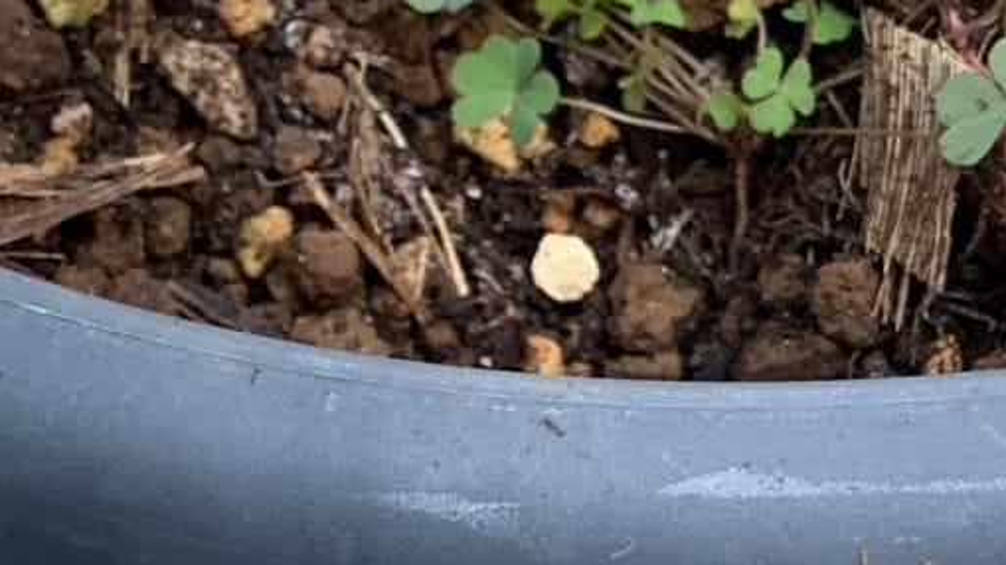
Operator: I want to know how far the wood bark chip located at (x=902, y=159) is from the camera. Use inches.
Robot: 15.0in.
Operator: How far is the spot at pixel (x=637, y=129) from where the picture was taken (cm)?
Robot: 39.5cm.
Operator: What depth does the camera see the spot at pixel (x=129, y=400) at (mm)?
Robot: 319mm.
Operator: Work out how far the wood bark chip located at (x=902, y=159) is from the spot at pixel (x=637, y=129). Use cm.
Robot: 3.2cm.
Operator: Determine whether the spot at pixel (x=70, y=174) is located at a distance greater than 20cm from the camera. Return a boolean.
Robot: True
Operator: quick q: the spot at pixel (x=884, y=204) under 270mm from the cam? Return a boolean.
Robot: False
